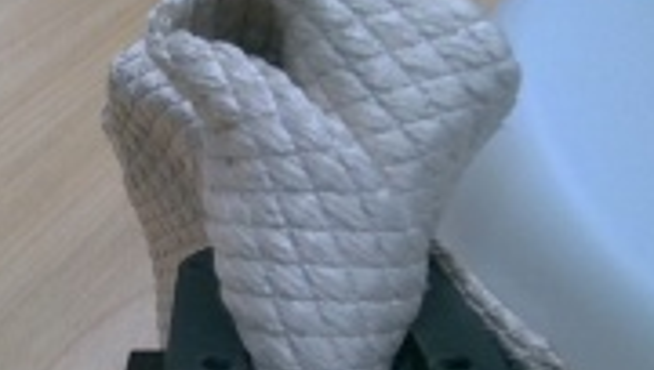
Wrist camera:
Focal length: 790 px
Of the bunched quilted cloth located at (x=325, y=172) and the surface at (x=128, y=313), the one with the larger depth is the surface at (x=128, y=313).
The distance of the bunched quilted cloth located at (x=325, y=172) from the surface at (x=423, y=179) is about eleven millimetres.
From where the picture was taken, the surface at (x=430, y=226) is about eighty-eight millimetres away.
